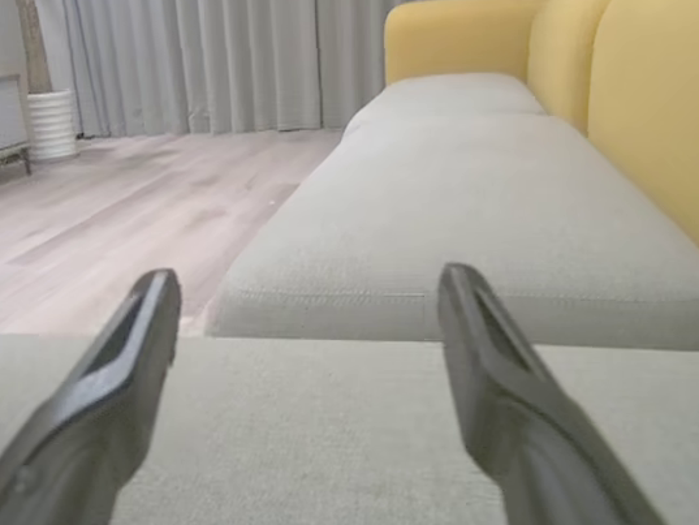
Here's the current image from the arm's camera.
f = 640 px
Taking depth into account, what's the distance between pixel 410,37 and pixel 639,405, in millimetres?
2734 mm
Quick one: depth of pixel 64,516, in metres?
0.070 m
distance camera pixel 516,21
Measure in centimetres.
272.8 cm
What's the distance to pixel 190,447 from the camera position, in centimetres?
36.0 cm
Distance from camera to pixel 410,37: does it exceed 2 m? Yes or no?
yes
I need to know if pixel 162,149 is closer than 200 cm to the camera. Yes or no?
no
